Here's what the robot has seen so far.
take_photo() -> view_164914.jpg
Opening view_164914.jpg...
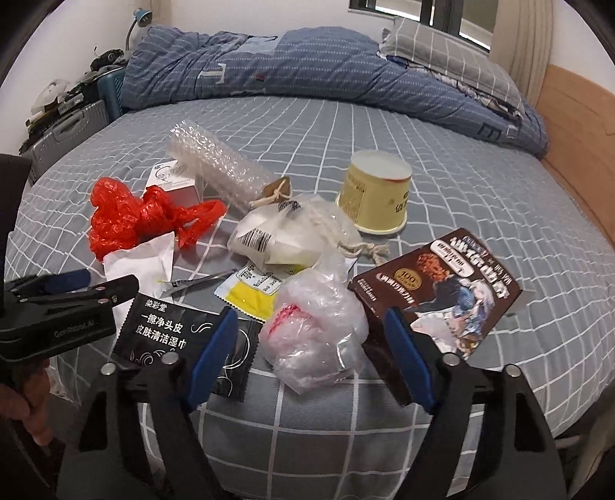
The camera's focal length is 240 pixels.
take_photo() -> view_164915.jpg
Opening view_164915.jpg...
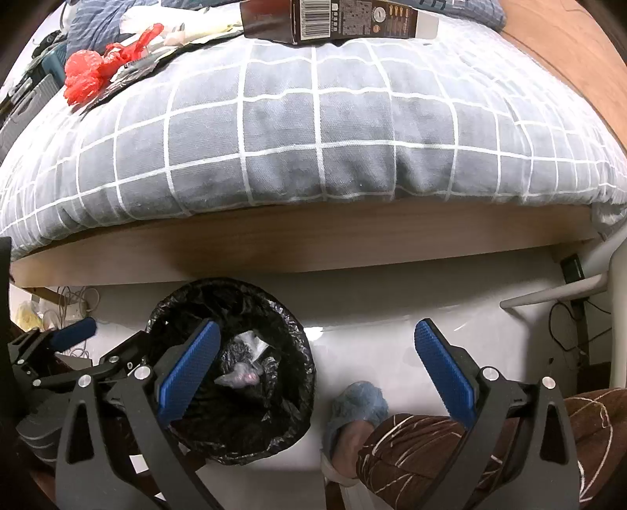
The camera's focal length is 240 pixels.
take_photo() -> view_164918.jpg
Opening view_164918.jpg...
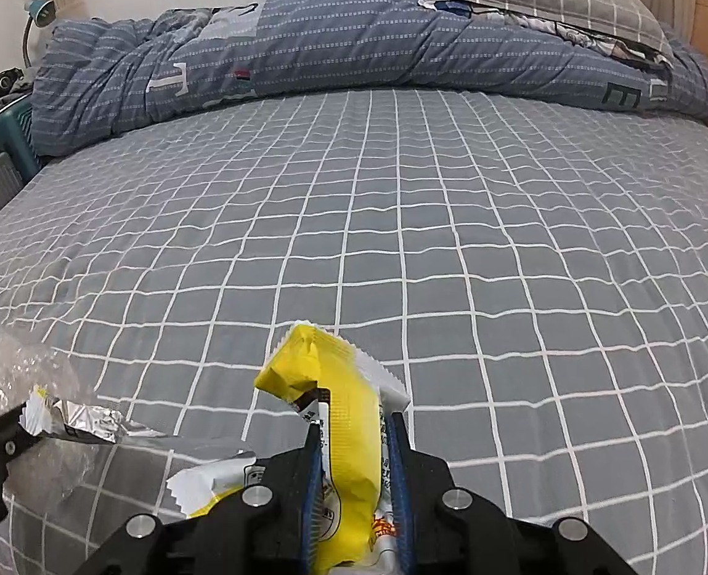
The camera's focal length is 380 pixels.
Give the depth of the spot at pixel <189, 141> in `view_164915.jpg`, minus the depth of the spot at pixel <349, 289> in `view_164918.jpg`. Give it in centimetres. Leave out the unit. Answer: -17.4
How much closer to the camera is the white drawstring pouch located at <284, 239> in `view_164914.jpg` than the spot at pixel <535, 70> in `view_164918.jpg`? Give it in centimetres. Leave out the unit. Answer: 48.4
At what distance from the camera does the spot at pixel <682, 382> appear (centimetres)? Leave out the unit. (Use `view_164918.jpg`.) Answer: 19.9
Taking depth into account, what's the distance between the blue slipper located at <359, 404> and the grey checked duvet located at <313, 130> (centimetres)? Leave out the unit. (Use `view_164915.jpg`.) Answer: 49.9
